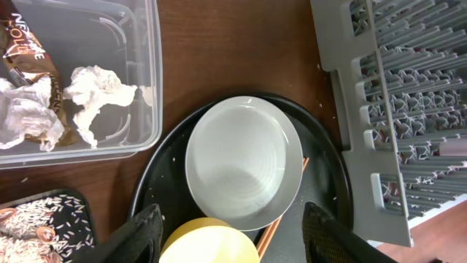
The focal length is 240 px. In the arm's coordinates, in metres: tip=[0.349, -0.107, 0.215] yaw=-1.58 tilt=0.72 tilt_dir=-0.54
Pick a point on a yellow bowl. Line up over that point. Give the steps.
Yellow bowl: pixel (205, 241)
Going straight down, the gripper lands at: (159, 181)
Error right in the picture ≈ 0.047 m
Error up in the picture ≈ -0.063 m
Picture right, in the arm's axes = (cos(yaw), sin(yaw)) = (cos(-1.58), sin(-1.58)) = (-0.009, -1.000)
Picture up, in the arm's axes = (-sin(yaw), cos(yaw)) = (1.000, -0.009)
Move = error right × picture right + error up × picture up = 0.047 × (-0.009, -1.000) + (-0.063) × (1.000, -0.009) = (-0.063, -0.046) m
Goal = tip + move = (0.349, -0.107) + (-0.063, -0.046) = (0.286, -0.153) m
Length of the move = √((-0.063)² + (-0.046)²) = 0.078 m
Already lined up (within 0.02 m)? 0.078 ≥ 0.02, so no
